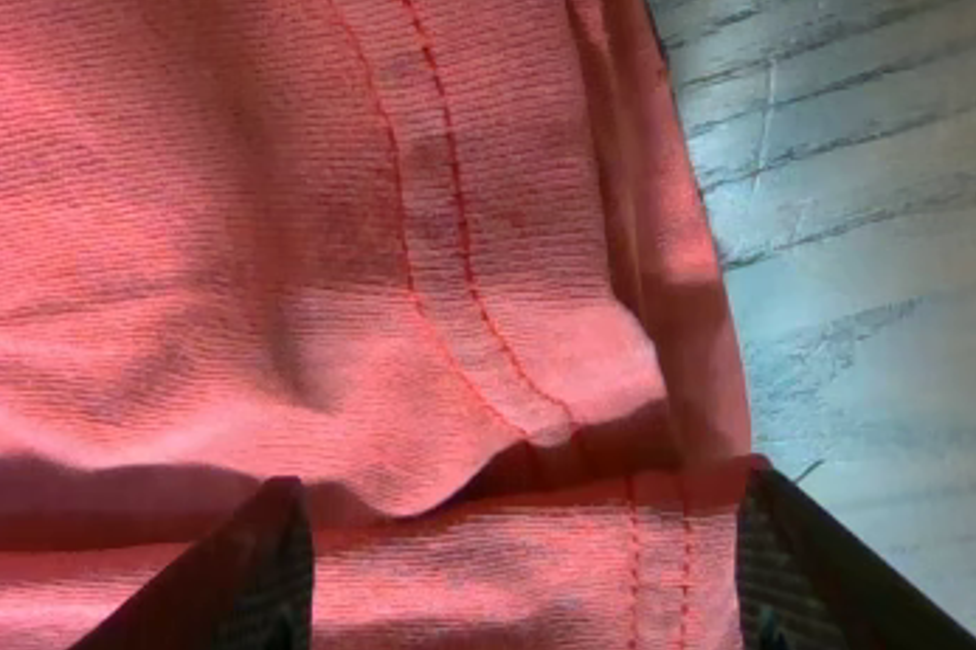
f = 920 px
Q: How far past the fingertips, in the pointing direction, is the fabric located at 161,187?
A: around 0.4 inches
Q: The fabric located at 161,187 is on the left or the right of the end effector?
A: left
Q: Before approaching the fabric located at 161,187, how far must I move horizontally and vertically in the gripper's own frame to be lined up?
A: left: 1.4 inches and up: 1.4 inches
